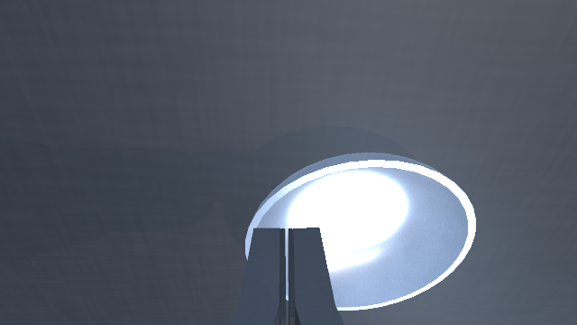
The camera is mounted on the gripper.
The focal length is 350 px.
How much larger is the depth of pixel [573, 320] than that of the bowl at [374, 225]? It's 7.0 centimetres farther away.
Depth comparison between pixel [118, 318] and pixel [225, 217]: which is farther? Pixel [118, 318] is the more distant one.
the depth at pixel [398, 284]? The depth is 17.7 centimetres.
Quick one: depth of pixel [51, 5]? 11.2 centimetres, roughly.
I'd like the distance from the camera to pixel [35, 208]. Maybe 16.6 centimetres.
